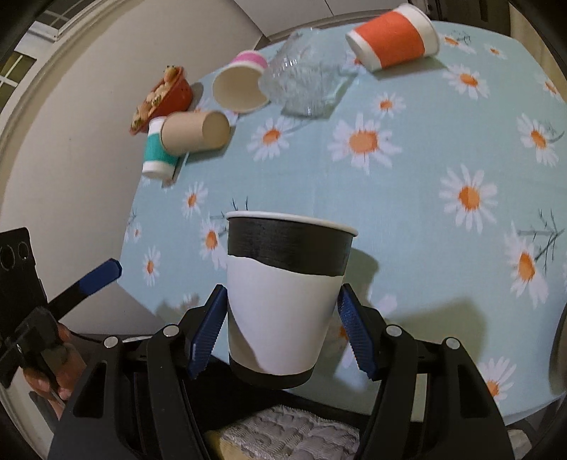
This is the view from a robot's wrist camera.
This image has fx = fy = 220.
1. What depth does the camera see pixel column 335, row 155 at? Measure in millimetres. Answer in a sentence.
Along the camera's viewing axis, pixel column 335, row 155 is 182 mm out.
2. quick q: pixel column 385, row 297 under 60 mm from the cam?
nope
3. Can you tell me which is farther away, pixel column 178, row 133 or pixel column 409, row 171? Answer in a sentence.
Checking pixel column 178, row 133 against pixel column 409, row 171, the farther from the camera turns out to be pixel column 178, row 133.
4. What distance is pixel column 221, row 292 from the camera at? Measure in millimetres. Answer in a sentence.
From the viewpoint of this photo, pixel column 221, row 292 is 107 mm away.
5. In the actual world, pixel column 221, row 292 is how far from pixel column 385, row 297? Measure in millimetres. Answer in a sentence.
Taking depth into account, pixel column 221, row 292 and pixel column 385, row 297 are 110 mm apart.
